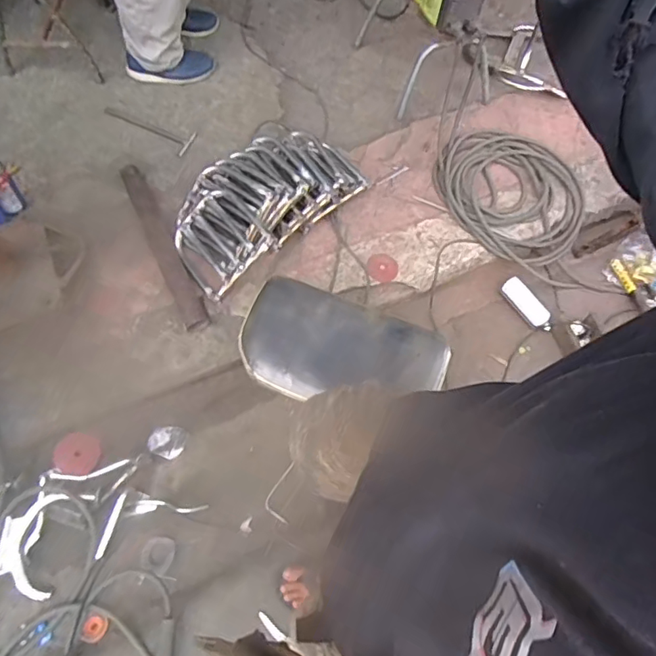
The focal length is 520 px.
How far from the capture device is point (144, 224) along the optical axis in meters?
1.389

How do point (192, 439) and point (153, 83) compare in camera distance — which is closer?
point (192, 439)

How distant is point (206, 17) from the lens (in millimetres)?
1660

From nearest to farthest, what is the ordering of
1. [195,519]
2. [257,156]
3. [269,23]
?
1. [195,519]
2. [257,156]
3. [269,23]

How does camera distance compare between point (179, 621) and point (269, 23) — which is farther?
point (269, 23)

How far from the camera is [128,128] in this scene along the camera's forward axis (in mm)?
1511

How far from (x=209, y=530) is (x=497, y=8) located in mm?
2011

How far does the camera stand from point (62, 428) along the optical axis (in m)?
1.248

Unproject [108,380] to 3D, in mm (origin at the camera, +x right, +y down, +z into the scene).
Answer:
(-533, 127, 1276)

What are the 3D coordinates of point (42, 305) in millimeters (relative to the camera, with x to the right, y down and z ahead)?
(-666, -53, 1223)

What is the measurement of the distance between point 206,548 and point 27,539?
394mm

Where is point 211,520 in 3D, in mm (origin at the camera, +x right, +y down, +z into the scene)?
(-278, 462, 1255)

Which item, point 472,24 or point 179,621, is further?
point 472,24

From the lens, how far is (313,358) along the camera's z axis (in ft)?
3.710

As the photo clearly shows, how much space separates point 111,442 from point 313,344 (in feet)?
1.869

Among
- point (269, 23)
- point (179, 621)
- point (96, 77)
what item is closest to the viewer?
point (179, 621)

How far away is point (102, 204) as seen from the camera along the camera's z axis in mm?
1414

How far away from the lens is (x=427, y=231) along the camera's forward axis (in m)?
1.475

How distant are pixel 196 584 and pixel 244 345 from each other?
0.547 meters

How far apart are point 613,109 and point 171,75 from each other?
59.57 inches

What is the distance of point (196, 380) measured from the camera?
131.7 cm

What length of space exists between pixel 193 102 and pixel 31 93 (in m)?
0.457

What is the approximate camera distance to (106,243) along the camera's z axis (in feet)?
4.484
